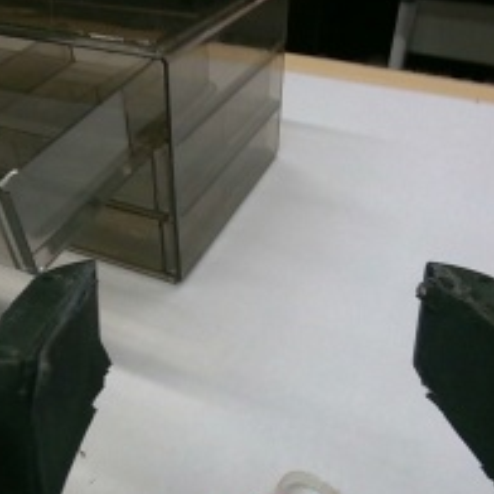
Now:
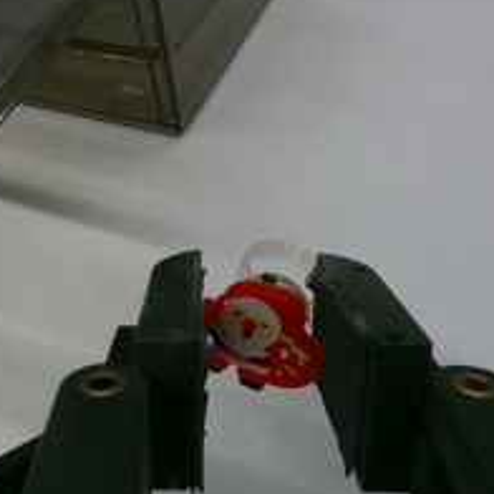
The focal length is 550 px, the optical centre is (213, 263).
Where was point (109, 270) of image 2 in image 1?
[107, 399]
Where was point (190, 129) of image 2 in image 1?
[188, 279]
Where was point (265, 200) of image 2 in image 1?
[250, 346]
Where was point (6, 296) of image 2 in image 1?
hidden
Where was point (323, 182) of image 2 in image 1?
[302, 334]
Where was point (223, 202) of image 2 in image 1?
[213, 345]
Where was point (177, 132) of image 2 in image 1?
[177, 280]
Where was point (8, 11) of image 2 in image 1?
[60, 187]
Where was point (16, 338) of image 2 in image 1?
hidden
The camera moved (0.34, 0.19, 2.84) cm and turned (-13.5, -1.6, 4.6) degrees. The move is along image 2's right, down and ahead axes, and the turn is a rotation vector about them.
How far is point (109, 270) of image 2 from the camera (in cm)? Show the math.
Match in image 1: (107, 399)
Lens distortion: small
Without the rotation = (107, 399) rotated by (13.5, 1.6, -4.6) degrees = (132, 274)
Disparity in x = 132 - 109 = 23 px
Pixels from centre = 132 - 213 = -81 px
Depth = (focal length × move right - pixels from centre × move ahead) / disparity = (550 × 0.34 - (-81) × 2.84) / 23 = (187 - (-230.04)) / 23 = 417.04 / 23 = 18.1 cm
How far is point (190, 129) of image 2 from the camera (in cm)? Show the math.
Match in image 1: (188, 279)
Lens distortion: small
Without the rotation = (188, 279) rotated by (13.5, 1.6, -4.6) degrees = (199, 149)
Disparity in y = 149 - 129 = 20 px
Pixels from centre = 149 - 263 = -114 px
Depth = (focal length × move down - pixels from centre × move ahead) / disparity = (550 × 0.19 - (-114) × 2.84) / 20 = (104.5 - (-323.76)) / 20 = 428.26 / 20 = 21.4 cm
